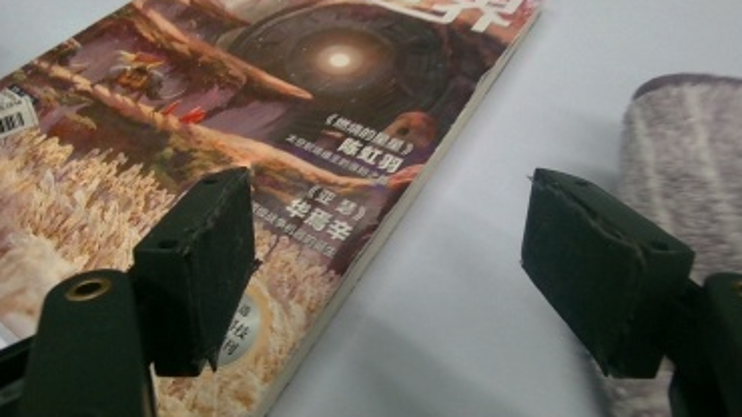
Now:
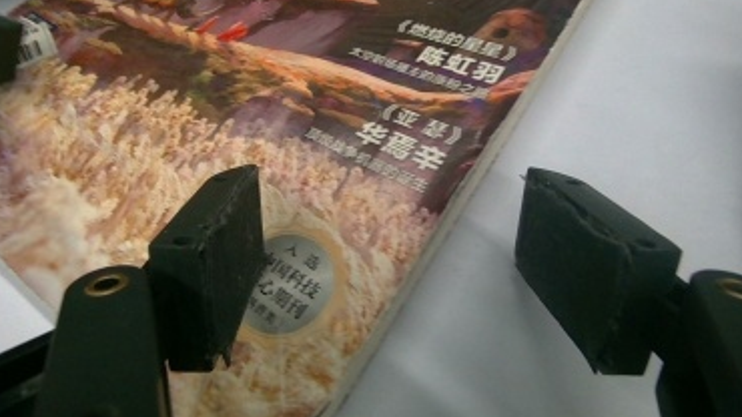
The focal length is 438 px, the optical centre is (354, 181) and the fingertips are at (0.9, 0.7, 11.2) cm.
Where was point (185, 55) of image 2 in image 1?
[151, 133]
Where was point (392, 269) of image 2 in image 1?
[304, 317]
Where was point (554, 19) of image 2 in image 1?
[442, 123]
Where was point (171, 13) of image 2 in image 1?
[140, 94]
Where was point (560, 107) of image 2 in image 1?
[446, 190]
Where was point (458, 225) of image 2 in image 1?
[359, 283]
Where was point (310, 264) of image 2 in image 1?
[243, 312]
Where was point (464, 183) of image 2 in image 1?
[362, 252]
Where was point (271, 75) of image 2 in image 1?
[222, 155]
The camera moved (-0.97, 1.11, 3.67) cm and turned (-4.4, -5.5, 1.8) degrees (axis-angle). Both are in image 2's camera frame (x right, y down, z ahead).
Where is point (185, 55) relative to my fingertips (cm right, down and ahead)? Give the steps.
Match in image 1: (151, 133)
Lens distortion: small
With the camera's turn undone = (151, 133) rotated by (4.4, 5.5, -1.8) degrees = (196, 107)
Parallax in y = 107 - 55 = 52 px
Pixels from centre = 107 - 181 = -74 px
Depth = (focal length × move down - pixels from centre × move ahead) / parallax = (438 × 1.11 - (-74) × 3.67) / 52 = (486.18 - (-271.58)) / 52 = 757.76 / 52 = 14.6 cm
Right of the camera = (x - centre x) × depth / focal length = (185 - 354) × 14.6 / 438 = -5.6 cm
Down from the camera = (y - centre y) × depth / focal length = (55 - 181) × 14.6 / 438 = -4.2 cm
Offset = (right, down, depth) - fingertips = (-5.6, -4.2, 14.6) - (0.9, 0.7, 11.2) = (-6.5, -4.9, 3.4) cm
Is that point where the fingertips would close? no
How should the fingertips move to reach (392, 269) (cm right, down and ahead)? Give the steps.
Match in image 1: (304, 317)
Lens distortion: small
With the camera's turn undone = (304, 317) rotated by (4.4, 5.5, -1.8) degrees = (351, 281)
Parallax in x = 351 - 392 = -41 px
Pixels from centre = 351 - 354 = -3 px
Depth = (focal length × move right - pixels from centre × move ahead) / parallax = (438 × (-0.97) - (-3) × 3.67) / (-41) = (-424.86 - (-11.01)) / (-41) = -413.85 / (-41) = 10.1 cm
Right of the camera = (x - centre x) × depth / focal length = (392 - 354) × 10.1 / 438 = 0.9 cm
Down from the camera = (y - centre y) × depth / focal length = (269 - 181) × 10.1 / 438 = 2.0 cm
Offset = (right, down, depth) - fingertips = (0.9, 2.0, 10.1) - (0.9, 0.7, 11.2) = (0.0, 1.3, -1.1) cm
Is that point where the fingertips would close? yes
